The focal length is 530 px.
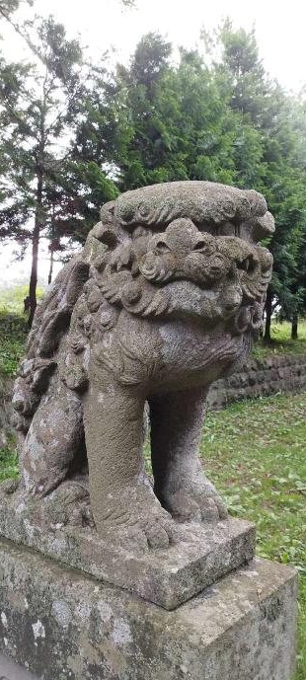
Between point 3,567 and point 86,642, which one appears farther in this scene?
point 3,567

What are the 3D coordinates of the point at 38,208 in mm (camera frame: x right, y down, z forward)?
(-1381, -1591, 6387)

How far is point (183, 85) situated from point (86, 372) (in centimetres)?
714

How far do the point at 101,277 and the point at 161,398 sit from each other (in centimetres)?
50

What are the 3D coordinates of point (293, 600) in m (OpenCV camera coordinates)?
(0.47, 0.88, 1.78)

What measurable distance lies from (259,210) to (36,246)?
5619 millimetres

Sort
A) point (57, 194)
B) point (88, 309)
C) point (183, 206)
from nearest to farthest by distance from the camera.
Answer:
point (183, 206) < point (88, 309) < point (57, 194)

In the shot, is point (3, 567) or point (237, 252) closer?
point (237, 252)

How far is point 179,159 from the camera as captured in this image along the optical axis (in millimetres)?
7169

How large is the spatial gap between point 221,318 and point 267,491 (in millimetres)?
3087

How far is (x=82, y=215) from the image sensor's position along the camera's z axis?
6.58 meters

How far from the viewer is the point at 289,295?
9.76 m

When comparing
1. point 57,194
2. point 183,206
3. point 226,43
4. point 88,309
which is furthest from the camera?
point 226,43

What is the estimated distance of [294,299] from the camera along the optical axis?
10073 millimetres

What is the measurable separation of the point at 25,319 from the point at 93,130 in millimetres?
2621

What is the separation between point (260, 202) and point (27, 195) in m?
5.31

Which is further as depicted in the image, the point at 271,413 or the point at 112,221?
the point at 271,413

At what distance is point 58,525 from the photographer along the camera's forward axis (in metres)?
1.80

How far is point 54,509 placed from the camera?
1831 millimetres

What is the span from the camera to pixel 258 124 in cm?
1067

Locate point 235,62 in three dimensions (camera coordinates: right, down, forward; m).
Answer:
(1.77, -5.97, 11.32)

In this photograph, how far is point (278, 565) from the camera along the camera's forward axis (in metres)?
1.87

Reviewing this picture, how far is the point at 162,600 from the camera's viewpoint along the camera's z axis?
1476 mm
